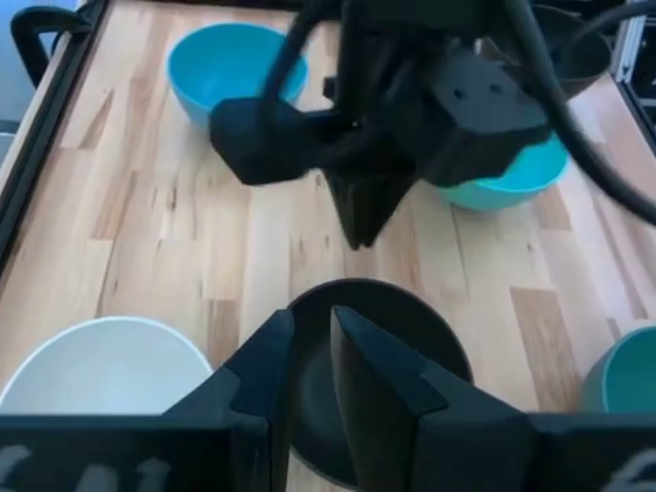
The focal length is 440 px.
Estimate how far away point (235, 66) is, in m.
0.531
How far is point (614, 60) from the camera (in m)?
0.619
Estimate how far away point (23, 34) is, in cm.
56.8
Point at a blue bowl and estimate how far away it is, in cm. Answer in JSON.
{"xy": [220, 59], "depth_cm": 52.4}
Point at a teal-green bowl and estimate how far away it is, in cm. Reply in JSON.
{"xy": [643, 380], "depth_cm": 37.0}
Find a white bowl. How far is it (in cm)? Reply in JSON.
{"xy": [118, 366], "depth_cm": 34.3}
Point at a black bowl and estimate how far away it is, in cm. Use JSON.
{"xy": [388, 305], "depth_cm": 35.4}
